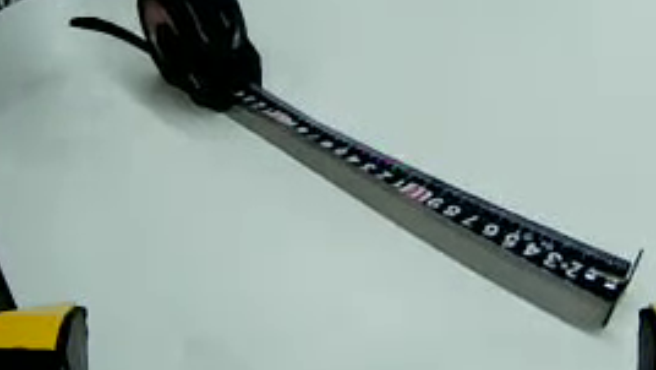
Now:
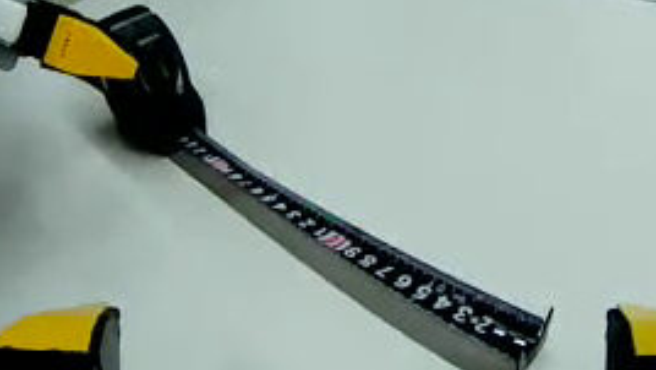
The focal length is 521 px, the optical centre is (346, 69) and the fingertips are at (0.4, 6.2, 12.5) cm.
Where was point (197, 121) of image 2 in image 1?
[253, 75]
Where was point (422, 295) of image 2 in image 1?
[510, 242]
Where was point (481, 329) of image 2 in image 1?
[572, 273]
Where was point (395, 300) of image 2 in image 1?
[482, 247]
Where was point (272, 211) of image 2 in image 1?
[345, 164]
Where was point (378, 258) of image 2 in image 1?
[462, 208]
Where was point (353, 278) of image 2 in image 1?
[436, 227]
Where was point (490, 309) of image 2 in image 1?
[578, 255]
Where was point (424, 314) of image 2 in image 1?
[513, 261]
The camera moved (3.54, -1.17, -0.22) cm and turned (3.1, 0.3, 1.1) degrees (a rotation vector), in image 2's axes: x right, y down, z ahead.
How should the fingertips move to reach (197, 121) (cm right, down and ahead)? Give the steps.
In image 1: (253, 75)
Lens distortion: too large to triangulate
Depth by eye ≈ 32.6 cm
Right of the camera ≈ -9.7 cm
Down from the camera ≈ 3.3 cm
Offset = (right, down, depth) − fingertips = (-9.7, 3.3, 32.6) − (0.4, 6.2, 12.5) = (-10.1, -2.9, 20.1) cm
If I closed now, would that point be between the fingertips? no
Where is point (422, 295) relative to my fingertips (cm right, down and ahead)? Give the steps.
In image 1: (510, 242)
Lens distortion: too large to triangulate
Depth by eye ≈ 19.3 cm
Right of the camera ≈ 3.0 cm
Down from the camera ≈ 9.0 cm
Offset = (right, down, depth) − fingertips = (3.0, 9.0, 19.3) − (0.4, 6.2, 12.5) = (2.6, 2.8, 6.8) cm
If I closed now, would that point be between the fingertips? no
